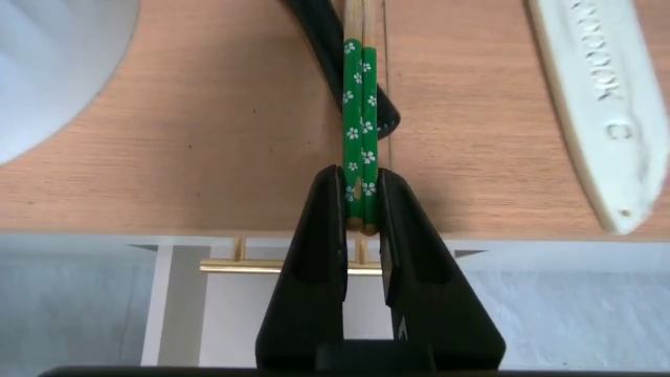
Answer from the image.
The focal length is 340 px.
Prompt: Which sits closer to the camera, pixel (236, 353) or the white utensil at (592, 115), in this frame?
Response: the white utensil at (592, 115)

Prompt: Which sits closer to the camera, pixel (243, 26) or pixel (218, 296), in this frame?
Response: pixel (243, 26)

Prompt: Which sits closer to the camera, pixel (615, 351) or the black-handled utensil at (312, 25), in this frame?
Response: the black-handled utensil at (312, 25)

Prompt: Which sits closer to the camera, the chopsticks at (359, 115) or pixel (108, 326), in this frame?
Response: the chopsticks at (359, 115)

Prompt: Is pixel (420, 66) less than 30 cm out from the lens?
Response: yes

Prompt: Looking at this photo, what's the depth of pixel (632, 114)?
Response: around 14.5 cm

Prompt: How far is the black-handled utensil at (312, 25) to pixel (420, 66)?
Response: around 5.5 cm

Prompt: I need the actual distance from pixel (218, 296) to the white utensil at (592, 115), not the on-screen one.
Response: around 47.6 cm

